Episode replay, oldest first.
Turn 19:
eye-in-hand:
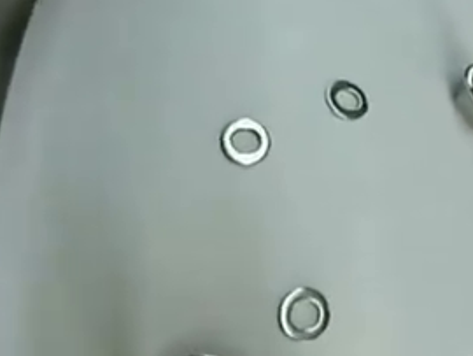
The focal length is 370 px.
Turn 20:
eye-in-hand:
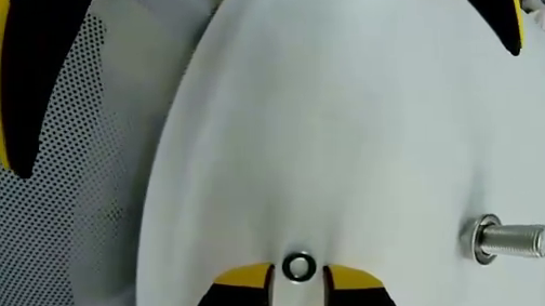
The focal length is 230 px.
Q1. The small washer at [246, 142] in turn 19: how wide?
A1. about 19 millimetres

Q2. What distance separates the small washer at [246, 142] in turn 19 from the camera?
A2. about 140 millimetres

